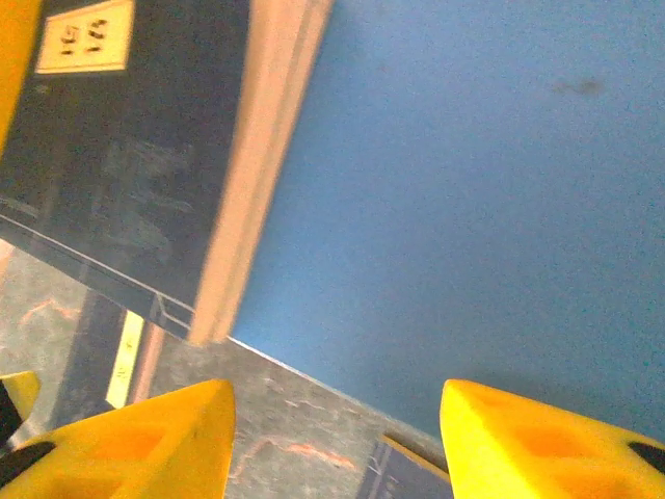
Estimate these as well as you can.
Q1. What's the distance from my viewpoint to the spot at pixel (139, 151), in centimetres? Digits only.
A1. 14.9

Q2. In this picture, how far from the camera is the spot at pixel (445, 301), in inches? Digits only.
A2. 4.1

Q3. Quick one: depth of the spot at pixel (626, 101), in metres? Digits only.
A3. 0.091

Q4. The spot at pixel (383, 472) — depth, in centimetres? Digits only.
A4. 24.3

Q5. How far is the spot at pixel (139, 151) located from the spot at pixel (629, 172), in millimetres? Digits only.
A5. 151

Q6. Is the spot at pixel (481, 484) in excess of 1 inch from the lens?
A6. Yes

